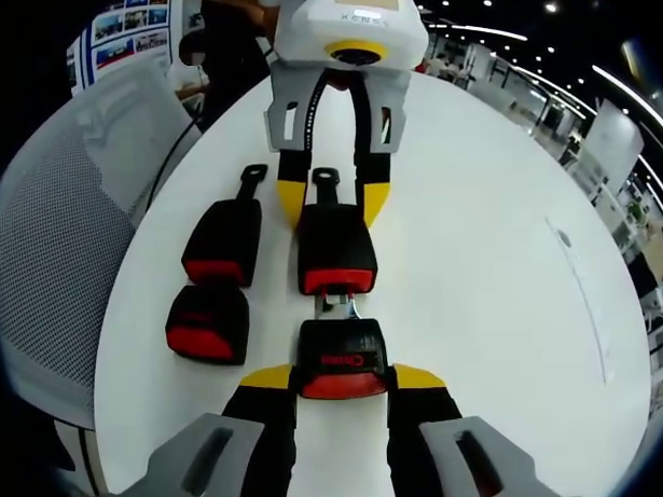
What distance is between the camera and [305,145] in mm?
149

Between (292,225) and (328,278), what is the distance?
7.0 centimetres

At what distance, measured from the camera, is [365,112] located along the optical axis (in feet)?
0.47

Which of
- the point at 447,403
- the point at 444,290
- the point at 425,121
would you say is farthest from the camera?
the point at 425,121

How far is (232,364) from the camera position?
12.3cm

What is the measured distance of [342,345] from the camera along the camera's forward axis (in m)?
0.12

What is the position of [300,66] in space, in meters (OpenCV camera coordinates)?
(-0.020, -0.117, 0.111)

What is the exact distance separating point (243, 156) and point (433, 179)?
25.3cm

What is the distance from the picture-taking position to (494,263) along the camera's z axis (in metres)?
0.19

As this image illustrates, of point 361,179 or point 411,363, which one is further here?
point 361,179

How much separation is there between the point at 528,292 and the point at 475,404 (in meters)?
0.14

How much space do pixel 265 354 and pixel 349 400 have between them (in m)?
0.06

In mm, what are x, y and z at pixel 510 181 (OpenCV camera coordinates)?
(330, -127, 315)

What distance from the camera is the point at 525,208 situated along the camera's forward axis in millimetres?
269

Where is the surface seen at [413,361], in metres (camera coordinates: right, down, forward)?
(0.056, 0.078, 0.137)

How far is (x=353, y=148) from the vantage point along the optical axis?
297mm

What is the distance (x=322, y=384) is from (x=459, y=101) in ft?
3.42

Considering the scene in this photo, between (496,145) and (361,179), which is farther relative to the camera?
(496,145)

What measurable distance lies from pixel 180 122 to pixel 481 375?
1.639ft

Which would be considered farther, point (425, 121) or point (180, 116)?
point (425, 121)

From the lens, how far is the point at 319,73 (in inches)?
4.62

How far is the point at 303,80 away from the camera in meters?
0.12

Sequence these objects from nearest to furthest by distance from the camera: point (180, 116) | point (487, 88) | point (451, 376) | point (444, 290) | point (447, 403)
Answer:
1. point (447, 403)
2. point (451, 376)
3. point (444, 290)
4. point (180, 116)
5. point (487, 88)
